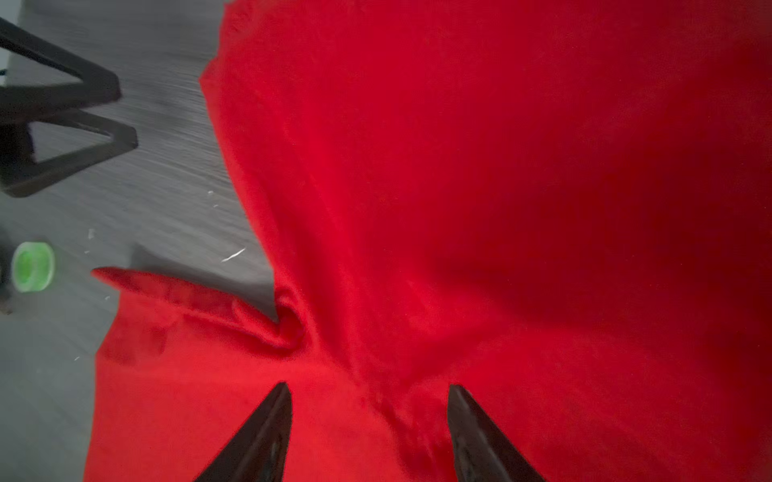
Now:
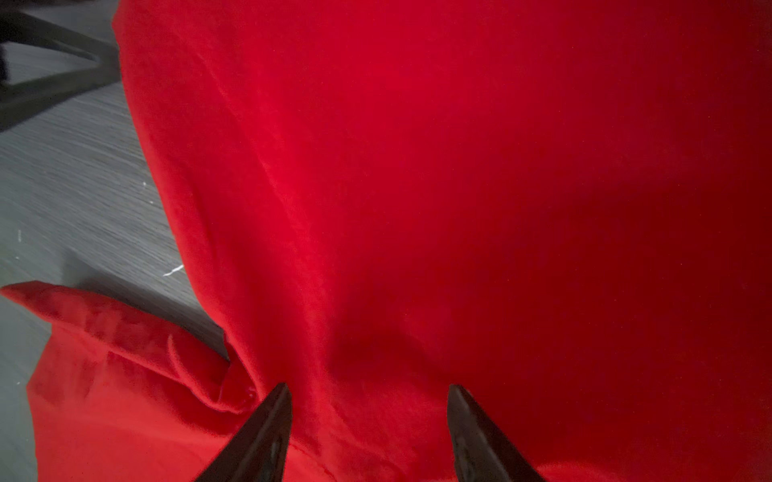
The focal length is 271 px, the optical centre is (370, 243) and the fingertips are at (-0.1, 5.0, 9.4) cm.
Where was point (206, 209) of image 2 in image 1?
[274, 206]
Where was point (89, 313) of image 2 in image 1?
[165, 287]
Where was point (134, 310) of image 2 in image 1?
[198, 286]
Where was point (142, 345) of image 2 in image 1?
[214, 307]
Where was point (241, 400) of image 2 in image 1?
[294, 337]
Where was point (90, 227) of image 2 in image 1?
[159, 225]
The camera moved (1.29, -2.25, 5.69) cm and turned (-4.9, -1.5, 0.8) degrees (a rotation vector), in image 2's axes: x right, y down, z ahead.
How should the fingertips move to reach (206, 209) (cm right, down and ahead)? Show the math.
Match in image 1: (274, 206)
Lens distortion: small
Corrected for the turn = (274, 206) rotated by (4.9, 1.5, -0.8) degrees = (280, 184)
Disparity in x = 280 - 206 = 74 px
Pixels from centre = 280 - 370 = -90 px
Depth = (focal length · move right - pixels from centre · move ahead) / disparity = (271 · 1.29 - (-90) · 5.69) / 74 = (349.59 - (-512.1)) / 74 = 861.69 / 74 = 11.6 cm
Right of the camera = (x - centre x) · depth / focal length = (206 - 370) · 11.6 / 271 = -7.0 cm
Down from the camera = (y - centre y) · depth / focal length = (209 - 243) · 11.6 / 271 = -1.5 cm
Offset = (right, down, depth) - fingertips = (-7.0, -1.5, 11.6) - (-0.1, 5.0, 9.4) = (-6.9, -6.5, 2.2) cm
Between the fingers? no
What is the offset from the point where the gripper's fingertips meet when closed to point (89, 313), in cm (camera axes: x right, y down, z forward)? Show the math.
Match in image 1: (165, 287)
Lens distortion: small
Corrected for the turn = (165, 287) rotated by (4.9, 1.5, -0.8) degrees = (178, 266)
Disparity in x = 178 - 89 = 89 px
Pixels from centre = 178 - 370 = -192 px
Depth = (focal length · move right - pixels from centre · move ahead) / disparity = (271 · 1.29 - (-192) · 5.69) / 89 = (349.59 - (-1092.48)) / 89 = 1442.07 / 89 = 16.2 cm
Right of the camera ≈ -16.8 cm
Down from the camera ≈ 3.9 cm
Offset = (right, down, depth) - fingertips = (-16.8, 3.9, 16.2) - (-0.1, 5.0, 9.4) = (-16.7, -1.1, 6.8) cm
Between the fingers? no
